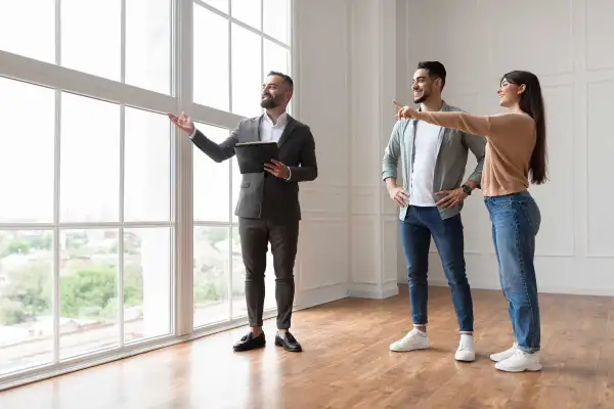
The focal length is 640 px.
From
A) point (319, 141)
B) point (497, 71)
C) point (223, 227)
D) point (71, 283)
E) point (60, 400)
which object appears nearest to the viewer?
point (60, 400)

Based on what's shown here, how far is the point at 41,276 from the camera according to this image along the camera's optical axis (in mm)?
2646

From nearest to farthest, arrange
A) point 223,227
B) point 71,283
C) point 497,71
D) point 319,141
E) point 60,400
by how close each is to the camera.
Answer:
point 60,400, point 71,283, point 223,227, point 319,141, point 497,71

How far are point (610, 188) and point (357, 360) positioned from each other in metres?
3.77

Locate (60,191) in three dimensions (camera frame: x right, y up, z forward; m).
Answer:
(-1.05, 0.05, 2.75)

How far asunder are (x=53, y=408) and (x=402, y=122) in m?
1.98

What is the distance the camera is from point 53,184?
2.70 m

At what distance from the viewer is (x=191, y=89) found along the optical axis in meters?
3.54

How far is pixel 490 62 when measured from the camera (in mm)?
6188

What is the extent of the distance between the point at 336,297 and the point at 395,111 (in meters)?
1.78

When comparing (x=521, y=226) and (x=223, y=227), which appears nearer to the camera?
(x=521, y=226)

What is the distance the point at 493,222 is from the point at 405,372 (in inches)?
29.5

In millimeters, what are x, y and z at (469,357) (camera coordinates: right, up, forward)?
(736, -694, 2912)

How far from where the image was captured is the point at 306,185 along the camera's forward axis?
4848mm

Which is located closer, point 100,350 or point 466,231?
point 100,350

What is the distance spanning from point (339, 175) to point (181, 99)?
219 centimetres

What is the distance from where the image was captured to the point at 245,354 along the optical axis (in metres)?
3.08

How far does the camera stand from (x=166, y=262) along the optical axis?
3373 millimetres

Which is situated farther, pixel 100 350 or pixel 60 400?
pixel 100 350

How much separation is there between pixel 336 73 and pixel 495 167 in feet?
9.37

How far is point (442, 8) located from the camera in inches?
252

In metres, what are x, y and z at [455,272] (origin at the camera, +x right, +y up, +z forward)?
(0.69, -0.31, 2.96)

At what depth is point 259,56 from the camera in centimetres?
430
